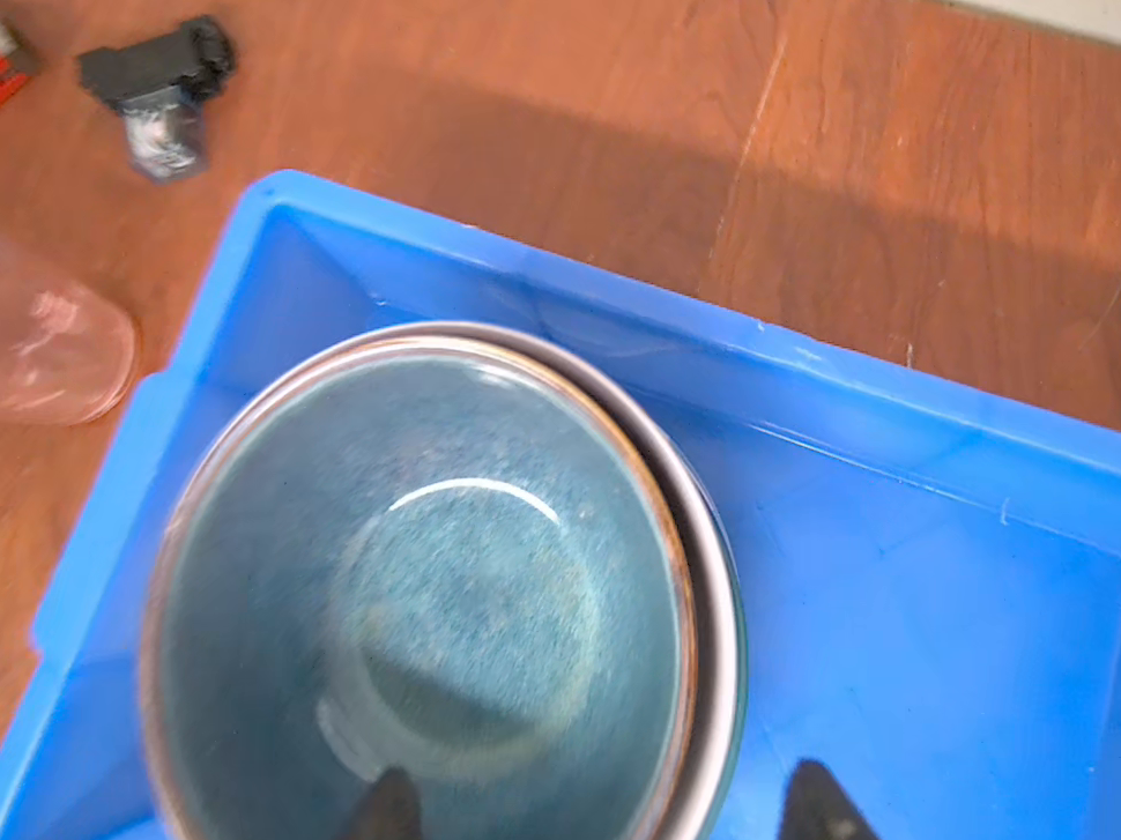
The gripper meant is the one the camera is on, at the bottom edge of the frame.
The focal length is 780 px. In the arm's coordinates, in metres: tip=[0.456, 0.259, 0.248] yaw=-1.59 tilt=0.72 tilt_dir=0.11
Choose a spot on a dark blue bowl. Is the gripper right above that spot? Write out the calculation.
Dark blue bowl: pixel (423, 625)
Going straight down, the gripper lands at: (637, 685)
Gap right in the image ≈ -0.068 m
Gap up in the image ≈ 0.012 m
Image right, in the arm's axes = (cos(yaw), sin(yaw)) = (cos(-1.59), sin(-1.59)) = (-0.019, -1.000)
Image up, in the arm's axes = (-sin(yaw), cos(yaw)) = (1.000, -0.019)
Move = gap right × image right + gap up × image up = -0.068 × (-0.019, -1.000) + 0.012 × (1.000, -0.019) = (0.013, 0.068) m
Goal = tip + move = (0.456, 0.259) + (0.013, 0.068) = (0.469, 0.327) m
Length of the move = √(0.013² + 0.068²) = 0.069 m
Lined up (within 0.02 m)? 0.069 ≥ 0.02, so no
